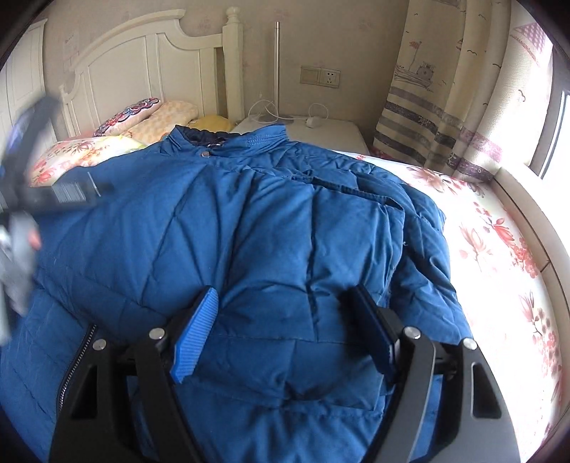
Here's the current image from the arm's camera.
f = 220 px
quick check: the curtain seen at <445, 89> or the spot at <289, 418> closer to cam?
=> The spot at <289, 418>.
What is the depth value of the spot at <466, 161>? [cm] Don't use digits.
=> Twenty-nine centimetres.
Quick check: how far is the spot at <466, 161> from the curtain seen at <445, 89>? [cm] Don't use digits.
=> Thirty-four centimetres.
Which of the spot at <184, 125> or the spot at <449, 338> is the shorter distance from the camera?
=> The spot at <449, 338>.
